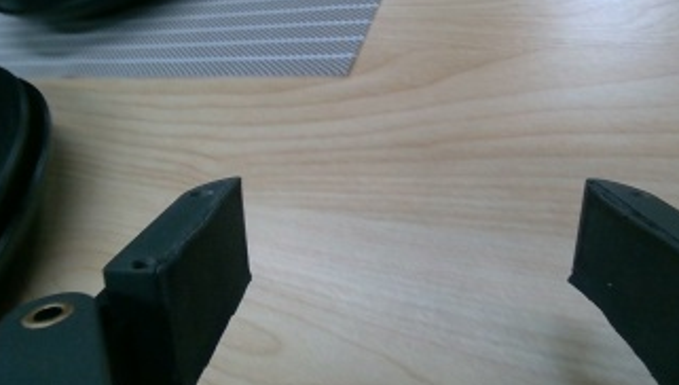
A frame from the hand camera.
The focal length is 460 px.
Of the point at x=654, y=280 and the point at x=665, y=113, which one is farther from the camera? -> The point at x=665, y=113
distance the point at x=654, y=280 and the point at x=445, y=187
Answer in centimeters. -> 8.8 cm
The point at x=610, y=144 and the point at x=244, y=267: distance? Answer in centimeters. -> 12.3 cm
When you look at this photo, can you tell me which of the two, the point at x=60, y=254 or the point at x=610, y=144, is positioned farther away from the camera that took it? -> The point at x=60, y=254
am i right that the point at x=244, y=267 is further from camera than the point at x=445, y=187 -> No
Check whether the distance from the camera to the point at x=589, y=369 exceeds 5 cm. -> Yes
